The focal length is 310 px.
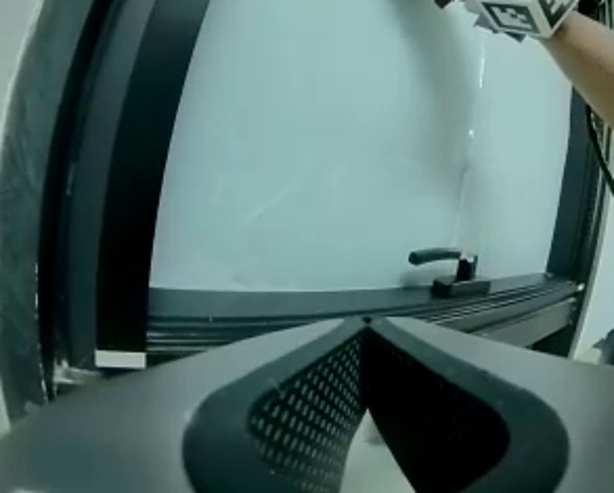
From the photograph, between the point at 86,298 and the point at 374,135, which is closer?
the point at 86,298

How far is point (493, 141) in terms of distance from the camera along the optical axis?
0.44 metres

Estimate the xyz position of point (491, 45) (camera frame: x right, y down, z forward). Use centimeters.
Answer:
(29.6, -32.1, 38.6)

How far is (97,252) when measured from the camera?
18.6 cm

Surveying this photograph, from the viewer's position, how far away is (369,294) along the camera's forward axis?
0.38 meters

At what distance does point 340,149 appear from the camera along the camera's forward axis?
0.33 m

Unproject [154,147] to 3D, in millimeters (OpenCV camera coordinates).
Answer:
(-94, -56, 181)

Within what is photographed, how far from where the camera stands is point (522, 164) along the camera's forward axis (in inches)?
19.42

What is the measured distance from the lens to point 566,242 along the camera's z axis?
59.4cm

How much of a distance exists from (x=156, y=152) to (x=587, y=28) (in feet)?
1.33

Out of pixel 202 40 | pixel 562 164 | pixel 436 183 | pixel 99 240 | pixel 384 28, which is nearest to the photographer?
pixel 99 240

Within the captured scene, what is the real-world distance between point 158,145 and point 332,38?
0.22m

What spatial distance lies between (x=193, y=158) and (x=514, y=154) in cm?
52.2

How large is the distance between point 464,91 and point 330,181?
259 mm

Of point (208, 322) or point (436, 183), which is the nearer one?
point (208, 322)

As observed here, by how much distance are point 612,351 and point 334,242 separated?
263.7 centimetres

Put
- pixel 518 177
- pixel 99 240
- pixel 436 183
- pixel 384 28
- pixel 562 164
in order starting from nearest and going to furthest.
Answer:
pixel 99 240, pixel 384 28, pixel 436 183, pixel 518 177, pixel 562 164

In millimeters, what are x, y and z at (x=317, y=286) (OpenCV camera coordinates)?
(11, 45, 366)

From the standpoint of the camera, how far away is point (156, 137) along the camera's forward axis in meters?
0.18

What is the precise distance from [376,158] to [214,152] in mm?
182

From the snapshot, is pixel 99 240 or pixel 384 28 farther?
pixel 384 28

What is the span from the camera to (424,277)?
0.44 metres

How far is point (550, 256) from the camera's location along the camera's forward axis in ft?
2.05
